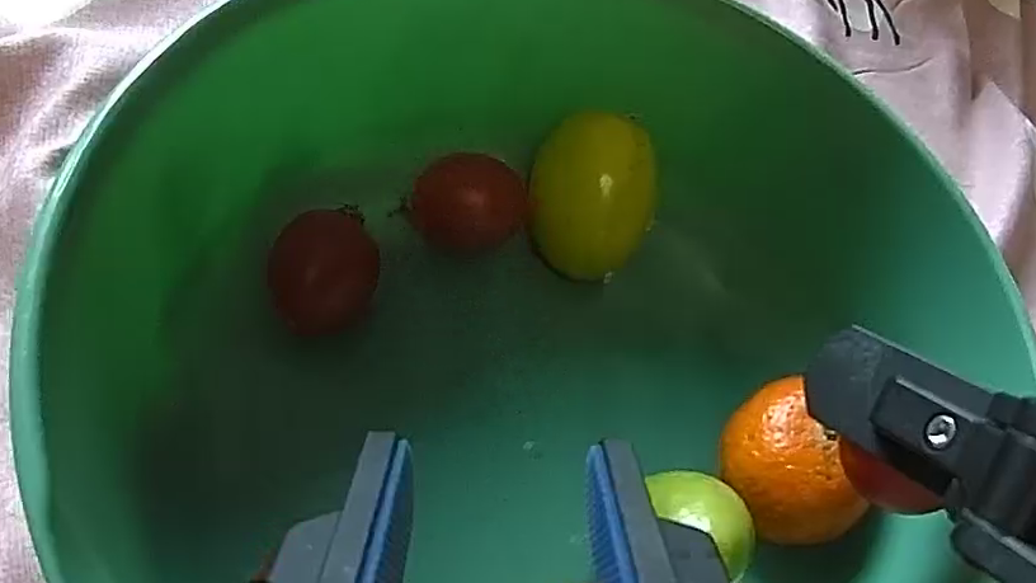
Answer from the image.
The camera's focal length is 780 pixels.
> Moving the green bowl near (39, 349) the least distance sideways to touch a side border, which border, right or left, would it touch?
Left
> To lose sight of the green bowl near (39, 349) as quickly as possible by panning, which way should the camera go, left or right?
Right
